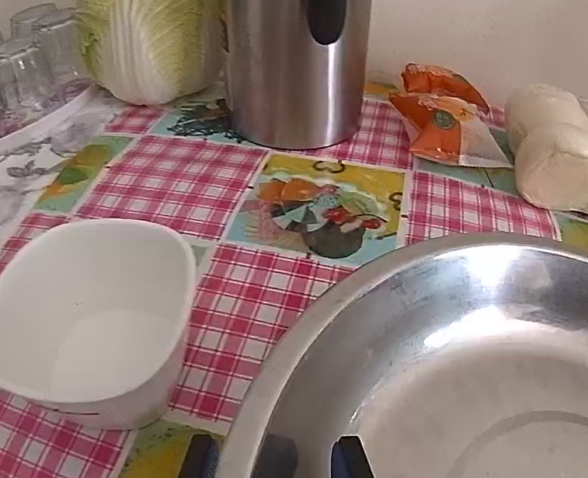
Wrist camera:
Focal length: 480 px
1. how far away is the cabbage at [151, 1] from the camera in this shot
About 36.7 centimeters
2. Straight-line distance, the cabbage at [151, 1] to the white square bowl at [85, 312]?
About 27.2 centimeters
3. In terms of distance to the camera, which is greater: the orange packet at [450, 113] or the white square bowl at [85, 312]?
The orange packet
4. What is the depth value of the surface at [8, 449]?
About 21.0 centimeters
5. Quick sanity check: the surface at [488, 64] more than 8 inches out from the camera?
Yes
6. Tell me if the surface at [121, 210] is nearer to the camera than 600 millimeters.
Yes
